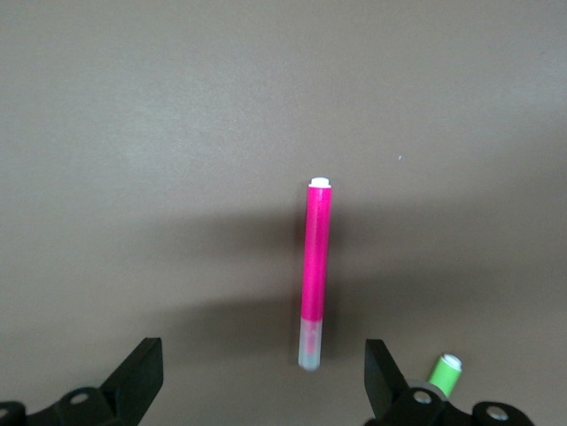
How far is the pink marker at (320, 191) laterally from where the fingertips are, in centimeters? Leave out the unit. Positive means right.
+3.2
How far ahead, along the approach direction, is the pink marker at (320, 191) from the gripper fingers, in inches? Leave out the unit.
2.5
